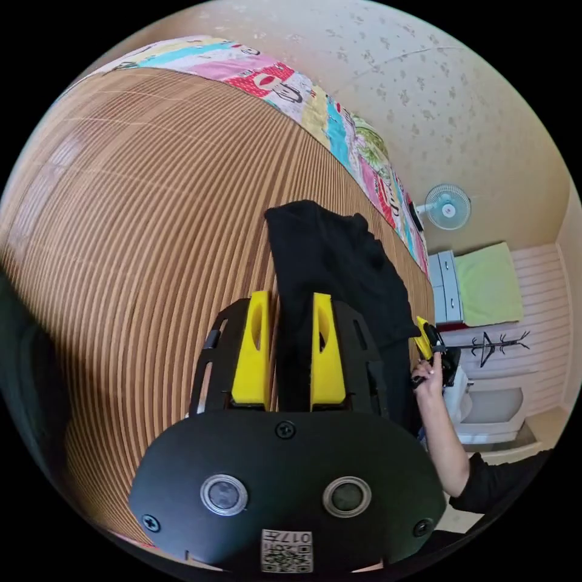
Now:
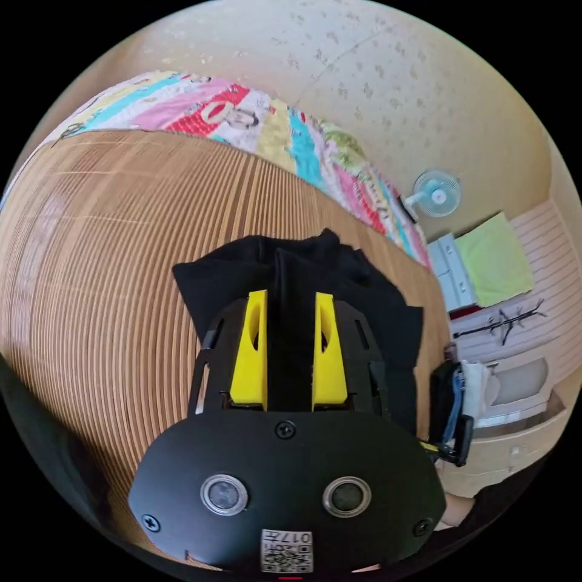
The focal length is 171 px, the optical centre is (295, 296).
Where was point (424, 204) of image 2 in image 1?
[432, 215]
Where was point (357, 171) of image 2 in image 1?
[378, 168]
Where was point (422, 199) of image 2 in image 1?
[432, 210]
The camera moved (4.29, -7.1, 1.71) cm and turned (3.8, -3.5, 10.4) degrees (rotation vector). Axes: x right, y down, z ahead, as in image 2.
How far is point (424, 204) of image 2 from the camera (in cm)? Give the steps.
Same point in image 1: (432, 215)
Lens distortion: too large to triangulate
Depth: about 96.9 cm
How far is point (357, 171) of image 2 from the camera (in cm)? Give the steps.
Same point in image 1: (378, 168)
Lens distortion: too large to triangulate
Depth: about 64.6 cm
